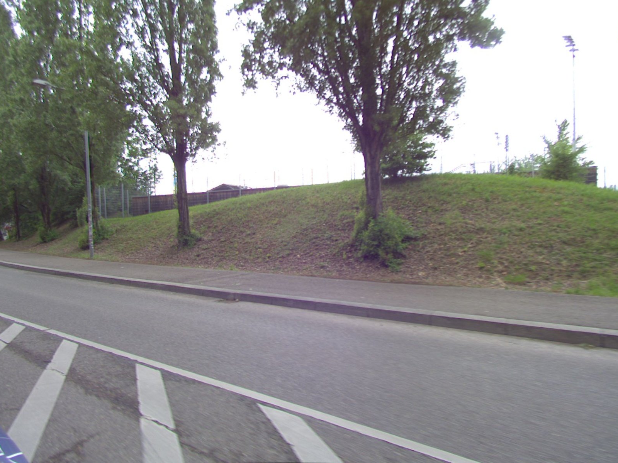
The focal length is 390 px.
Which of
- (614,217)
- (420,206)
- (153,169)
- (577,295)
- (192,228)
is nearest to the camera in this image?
(577,295)

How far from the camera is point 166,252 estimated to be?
17.5m

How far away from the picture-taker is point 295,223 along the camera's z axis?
636 inches

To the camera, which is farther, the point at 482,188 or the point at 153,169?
the point at 153,169

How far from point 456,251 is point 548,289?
276 centimetres

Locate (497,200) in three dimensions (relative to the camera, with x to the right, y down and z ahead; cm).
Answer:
(619, -101, 1303)

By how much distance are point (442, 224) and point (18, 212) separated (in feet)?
149

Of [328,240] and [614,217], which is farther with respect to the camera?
[328,240]

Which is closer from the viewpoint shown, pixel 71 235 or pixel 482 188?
pixel 482 188

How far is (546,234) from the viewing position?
1053cm

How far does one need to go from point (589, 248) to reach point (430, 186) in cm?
618

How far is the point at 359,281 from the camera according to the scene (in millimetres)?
10192

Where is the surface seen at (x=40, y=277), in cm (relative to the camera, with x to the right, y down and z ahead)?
(-984, 163, 1361)

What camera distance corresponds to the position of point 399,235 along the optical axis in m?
11.3

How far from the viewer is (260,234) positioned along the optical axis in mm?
16498

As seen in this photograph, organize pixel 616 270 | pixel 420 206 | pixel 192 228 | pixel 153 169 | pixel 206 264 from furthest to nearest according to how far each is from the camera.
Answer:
pixel 153 169
pixel 192 228
pixel 206 264
pixel 420 206
pixel 616 270

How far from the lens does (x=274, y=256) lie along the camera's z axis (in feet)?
46.5

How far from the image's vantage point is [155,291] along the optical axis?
9998mm

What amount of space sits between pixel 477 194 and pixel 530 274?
4.74 meters

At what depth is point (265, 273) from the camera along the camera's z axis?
1264 centimetres

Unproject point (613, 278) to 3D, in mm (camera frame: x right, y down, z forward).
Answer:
(6489, 977, 8585)

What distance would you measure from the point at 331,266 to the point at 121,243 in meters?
15.1

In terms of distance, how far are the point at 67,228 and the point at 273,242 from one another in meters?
26.5
